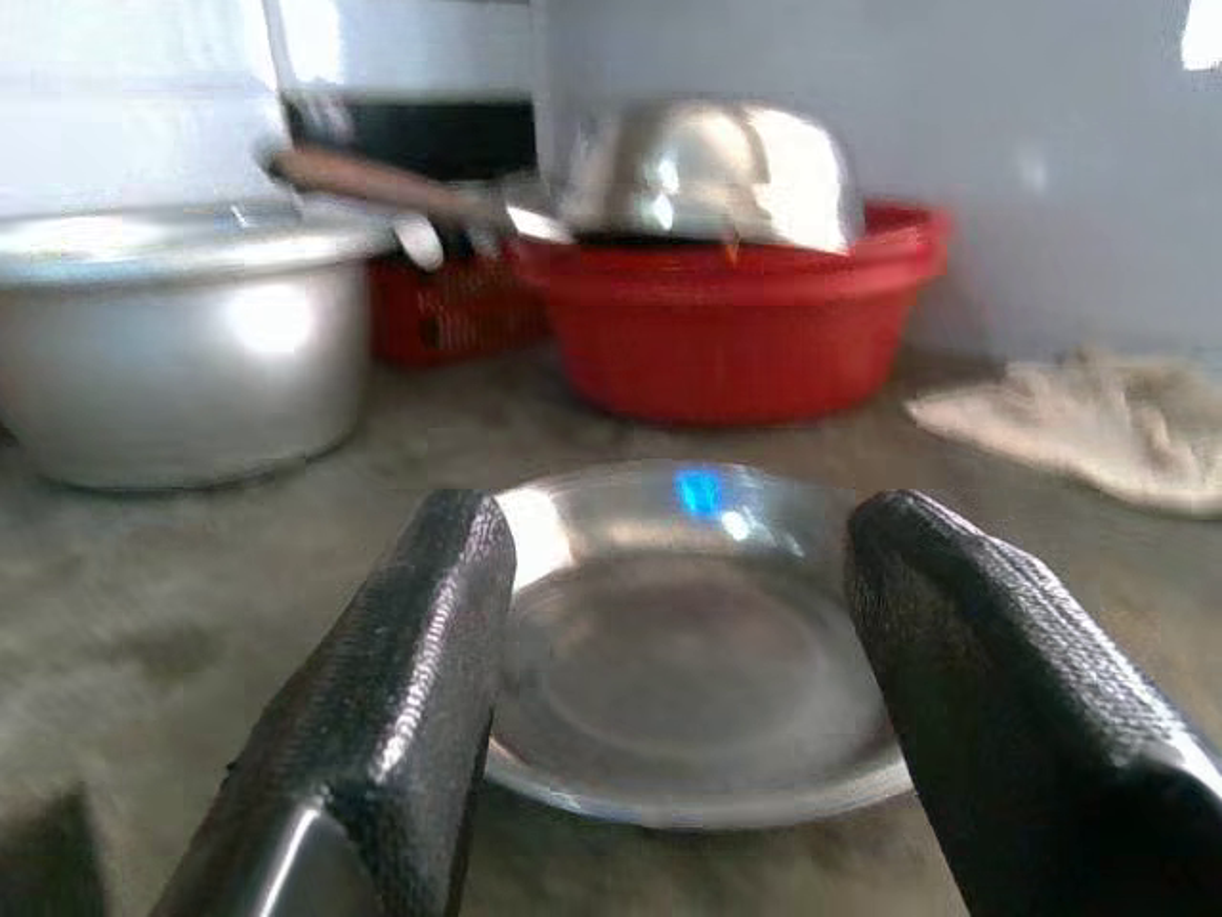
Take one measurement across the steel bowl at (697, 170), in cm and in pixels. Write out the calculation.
Real span: about 17.0 cm
Edges: (573, 161), (854, 182)
Span in pixels = sqrt((854 - 573)^2 + (182 - 161)^2) = 282 px
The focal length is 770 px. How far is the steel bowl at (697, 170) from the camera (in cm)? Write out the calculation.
Depth = focal length * real span / span in pixels = 770 * 17.0 / 282 = 46.4 cm
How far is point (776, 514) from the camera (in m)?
0.31
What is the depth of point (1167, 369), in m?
0.47
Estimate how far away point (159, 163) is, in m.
0.66
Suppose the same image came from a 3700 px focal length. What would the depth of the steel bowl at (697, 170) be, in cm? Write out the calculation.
Depth = focal length * real span / span in pixels = 3700 * 17.0 / 282 = 223.0 cm
